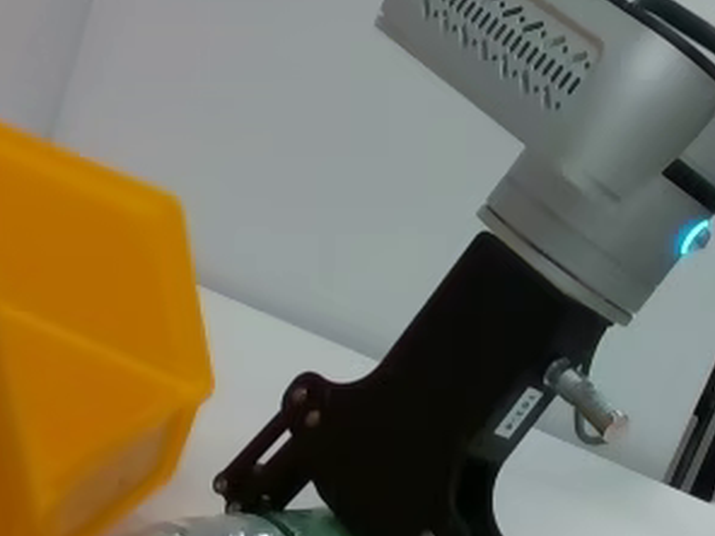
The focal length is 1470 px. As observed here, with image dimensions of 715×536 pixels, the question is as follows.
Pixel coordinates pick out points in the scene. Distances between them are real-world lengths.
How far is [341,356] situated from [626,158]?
441 mm

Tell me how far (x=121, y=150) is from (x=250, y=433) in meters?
0.252

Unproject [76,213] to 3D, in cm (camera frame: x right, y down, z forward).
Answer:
(-9.8, -1.9, 52.0)

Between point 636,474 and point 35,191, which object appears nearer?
point 35,191

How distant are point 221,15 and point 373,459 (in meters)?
0.434

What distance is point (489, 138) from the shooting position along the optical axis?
802 mm

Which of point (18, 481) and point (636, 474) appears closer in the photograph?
point (18, 481)

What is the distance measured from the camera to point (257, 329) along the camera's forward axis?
2.639 ft

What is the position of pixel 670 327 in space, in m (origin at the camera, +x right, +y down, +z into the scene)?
(0.171, 0.032, 0.797)

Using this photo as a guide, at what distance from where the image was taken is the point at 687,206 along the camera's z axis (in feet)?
1.356

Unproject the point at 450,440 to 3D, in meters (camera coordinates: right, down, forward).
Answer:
(0.028, 0.051, 0.434)

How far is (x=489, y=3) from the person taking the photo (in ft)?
1.332

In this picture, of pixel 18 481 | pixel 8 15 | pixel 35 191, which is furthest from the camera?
pixel 8 15

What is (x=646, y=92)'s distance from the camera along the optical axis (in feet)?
1.251

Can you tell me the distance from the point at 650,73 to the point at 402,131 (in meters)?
0.436

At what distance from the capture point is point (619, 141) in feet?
1.264

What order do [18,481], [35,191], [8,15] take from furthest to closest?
[8,15] > [35,191] > [18,481]

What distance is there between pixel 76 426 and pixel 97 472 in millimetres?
80

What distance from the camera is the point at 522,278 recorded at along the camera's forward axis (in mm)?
426

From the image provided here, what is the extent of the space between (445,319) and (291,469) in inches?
2.92

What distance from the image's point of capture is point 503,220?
1.401 feet

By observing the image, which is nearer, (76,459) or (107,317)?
(76,459)

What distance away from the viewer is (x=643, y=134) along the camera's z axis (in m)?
0.385
